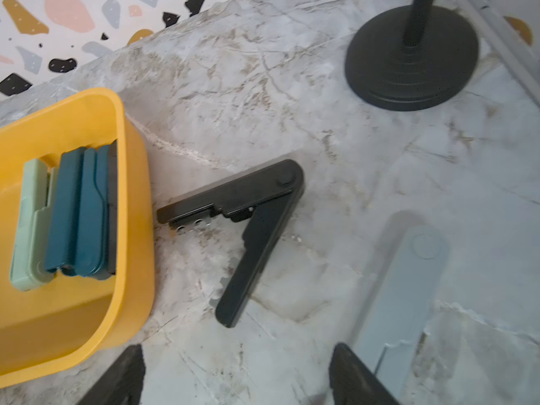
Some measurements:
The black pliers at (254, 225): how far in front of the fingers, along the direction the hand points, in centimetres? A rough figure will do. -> 14
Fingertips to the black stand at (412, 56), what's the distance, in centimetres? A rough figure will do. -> 29
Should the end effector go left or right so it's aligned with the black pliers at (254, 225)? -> right
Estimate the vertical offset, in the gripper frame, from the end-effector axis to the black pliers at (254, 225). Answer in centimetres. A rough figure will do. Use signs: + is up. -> -3
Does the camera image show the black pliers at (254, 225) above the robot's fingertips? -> yes
